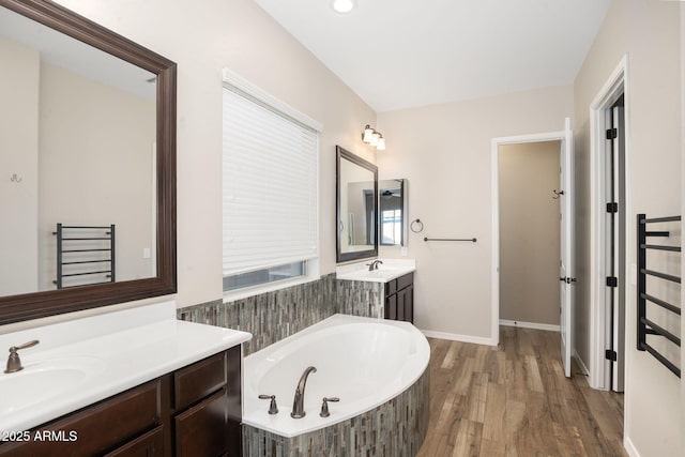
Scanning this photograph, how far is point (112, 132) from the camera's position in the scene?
4.89ft

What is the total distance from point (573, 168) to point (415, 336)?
202 cm

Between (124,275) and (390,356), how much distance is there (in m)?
1.98

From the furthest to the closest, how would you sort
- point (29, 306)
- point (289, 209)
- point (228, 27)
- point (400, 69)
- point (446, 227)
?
point (446, 227) → point (400, 69) → point (289, 209) → point (228, 27) → point (29, 306)

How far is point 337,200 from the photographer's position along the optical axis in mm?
3342

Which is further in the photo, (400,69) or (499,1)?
(400,69)

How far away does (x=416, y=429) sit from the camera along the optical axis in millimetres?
2021

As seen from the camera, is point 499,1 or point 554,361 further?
point 554,361

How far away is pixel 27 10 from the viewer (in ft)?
4.07

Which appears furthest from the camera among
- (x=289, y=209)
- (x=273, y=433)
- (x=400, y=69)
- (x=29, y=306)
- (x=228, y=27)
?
(x=400, y=69)

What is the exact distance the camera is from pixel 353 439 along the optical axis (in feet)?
5.23

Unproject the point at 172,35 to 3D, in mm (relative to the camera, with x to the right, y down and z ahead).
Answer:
(-851, -967, 1753)

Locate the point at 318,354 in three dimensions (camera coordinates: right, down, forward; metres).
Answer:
(-0.18, 0.94, 2.61)

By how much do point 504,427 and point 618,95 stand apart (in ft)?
7.94

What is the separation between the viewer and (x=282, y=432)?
4.76ft

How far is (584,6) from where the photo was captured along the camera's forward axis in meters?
2.37

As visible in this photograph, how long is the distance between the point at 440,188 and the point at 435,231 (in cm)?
51

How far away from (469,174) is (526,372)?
6.92 feet

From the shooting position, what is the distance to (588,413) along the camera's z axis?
2434 millimetres

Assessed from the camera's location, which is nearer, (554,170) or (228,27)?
(228,27)

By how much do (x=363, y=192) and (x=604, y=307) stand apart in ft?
7.92

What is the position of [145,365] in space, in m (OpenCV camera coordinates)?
(-0.64, 0.44, 1.13)

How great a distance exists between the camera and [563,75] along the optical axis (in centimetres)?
342
